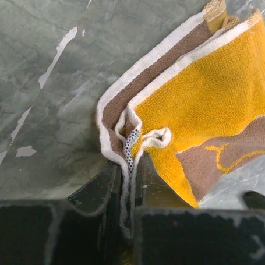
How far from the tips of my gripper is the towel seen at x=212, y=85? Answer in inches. ~2.5 inches
